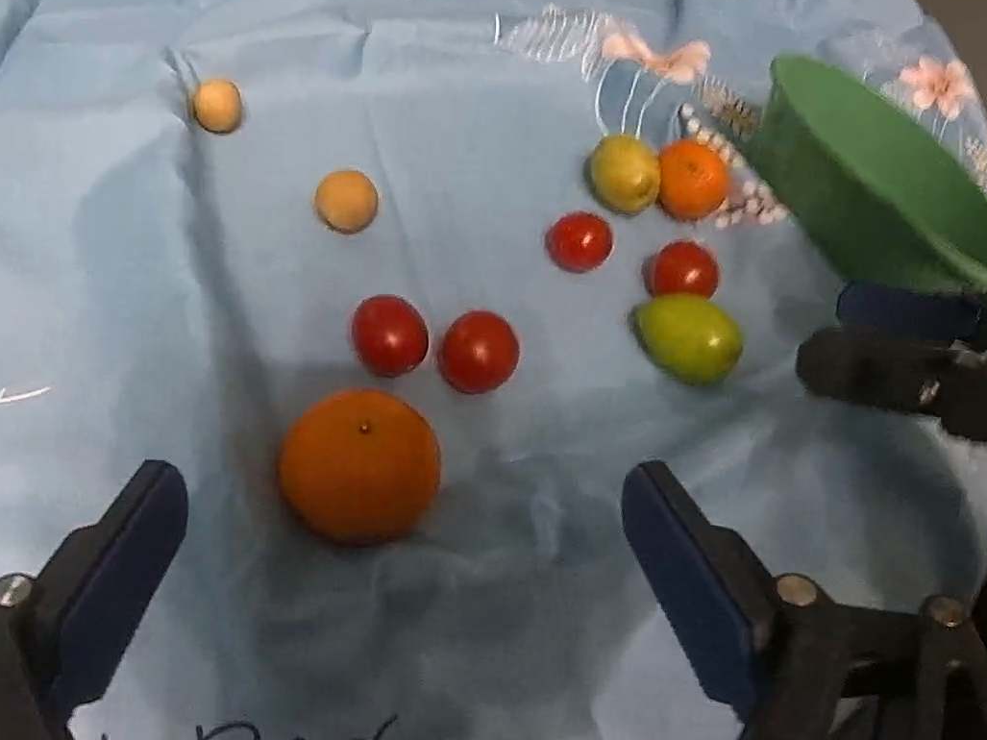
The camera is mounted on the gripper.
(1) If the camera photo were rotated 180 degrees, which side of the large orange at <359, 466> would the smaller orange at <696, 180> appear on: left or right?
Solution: left
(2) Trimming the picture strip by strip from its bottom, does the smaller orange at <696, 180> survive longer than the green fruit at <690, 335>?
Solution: yes
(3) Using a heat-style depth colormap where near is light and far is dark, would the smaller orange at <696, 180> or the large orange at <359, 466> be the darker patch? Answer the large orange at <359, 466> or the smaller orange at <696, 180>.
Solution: the smaller orange
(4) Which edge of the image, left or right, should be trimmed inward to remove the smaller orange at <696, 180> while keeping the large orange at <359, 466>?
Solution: right
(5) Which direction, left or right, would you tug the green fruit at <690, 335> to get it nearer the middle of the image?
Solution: left
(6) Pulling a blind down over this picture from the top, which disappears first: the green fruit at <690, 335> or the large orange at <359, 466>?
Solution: the green fruit
